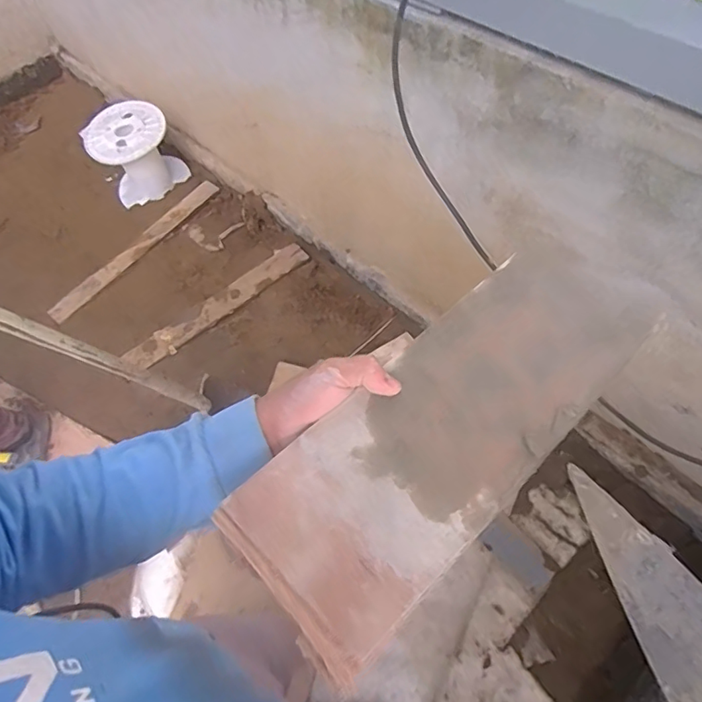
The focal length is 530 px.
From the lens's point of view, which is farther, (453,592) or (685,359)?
(453,592)

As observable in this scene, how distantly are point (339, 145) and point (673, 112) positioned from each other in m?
0.966

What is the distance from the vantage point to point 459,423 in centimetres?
36.6

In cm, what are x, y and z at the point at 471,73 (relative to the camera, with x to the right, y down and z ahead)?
(23.0, -53.2, 100.6)

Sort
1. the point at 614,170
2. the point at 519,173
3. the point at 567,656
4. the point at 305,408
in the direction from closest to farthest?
the point at 305,408
the point at 614,170
the point at 519,173
the point at 567,656

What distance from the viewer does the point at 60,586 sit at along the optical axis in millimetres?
371

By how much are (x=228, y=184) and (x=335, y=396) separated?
197.4cm

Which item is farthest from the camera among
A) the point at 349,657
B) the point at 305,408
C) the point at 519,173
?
the point at 519,173

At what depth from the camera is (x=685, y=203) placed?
2.855ft

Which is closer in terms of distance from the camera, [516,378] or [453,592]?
[516,378]

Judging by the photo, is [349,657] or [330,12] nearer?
[349,657]

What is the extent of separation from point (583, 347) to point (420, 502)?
177mm

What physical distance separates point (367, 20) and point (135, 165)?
1492mm

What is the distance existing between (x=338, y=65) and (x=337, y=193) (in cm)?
48.6

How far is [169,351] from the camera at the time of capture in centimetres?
179.6

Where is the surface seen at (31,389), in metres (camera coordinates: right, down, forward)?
(-1.086, 0.129, 1.760)

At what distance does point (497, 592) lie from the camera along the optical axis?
1355mm

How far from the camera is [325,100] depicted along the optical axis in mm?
1456

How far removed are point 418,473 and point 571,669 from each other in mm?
1208

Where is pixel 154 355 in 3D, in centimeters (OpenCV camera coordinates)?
(-67.2, 1.4, 177.9)

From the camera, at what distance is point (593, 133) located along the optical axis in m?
0.910

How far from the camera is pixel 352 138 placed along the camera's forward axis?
1.495 metres

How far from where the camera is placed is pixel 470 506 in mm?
326
